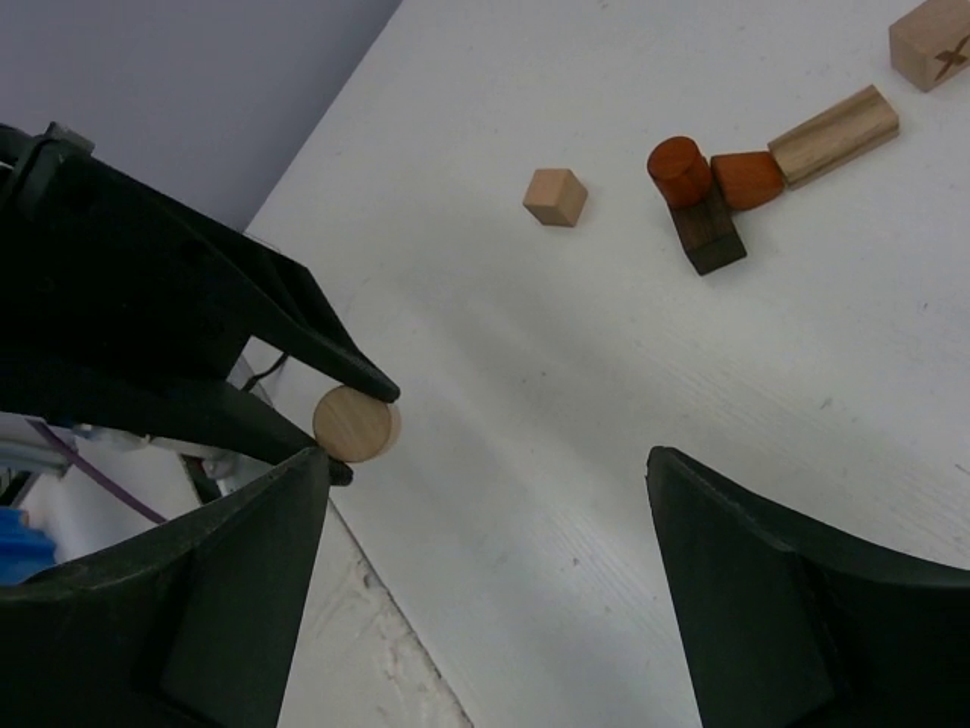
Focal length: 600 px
By how much should the gripper move forward to bring its tips level with the tan bar (cm)?
approximately 22.3 centimetres
By how much should the gripper move forward to bring its tips level with the orange cylinder (cm)?
approximately 20.8 centimetres
By how much should the gripper move forward to bring its tips level with the dark block (cm)?
approximately 18.4 centimetres
By how much should the gripper move forward to bring its tips level with the orange-brown wedge (cm)?
approximately 21.7 centimetres
By how much should the gripper move forward to bring its tips level with the tan cube (cm)?
approximately 26.6 centimetres
Determine the left-right offset of the tan cube from the fingertips. Answer in cm.
right: 3.9 centimetres
Say whether the tan bar is left of the gripper. Yes or no?
no
